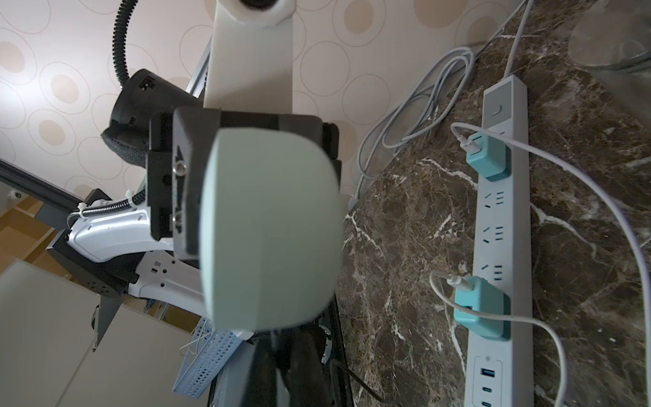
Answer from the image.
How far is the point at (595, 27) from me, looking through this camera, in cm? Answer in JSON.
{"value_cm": 23.2}
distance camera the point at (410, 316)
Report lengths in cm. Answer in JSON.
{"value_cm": 46.5}
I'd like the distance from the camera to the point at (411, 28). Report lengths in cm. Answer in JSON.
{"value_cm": 62.0}
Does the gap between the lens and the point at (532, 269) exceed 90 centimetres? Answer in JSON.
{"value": false}
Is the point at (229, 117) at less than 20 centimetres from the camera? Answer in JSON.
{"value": true}
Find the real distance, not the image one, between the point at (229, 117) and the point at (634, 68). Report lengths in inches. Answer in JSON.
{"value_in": 9.8}
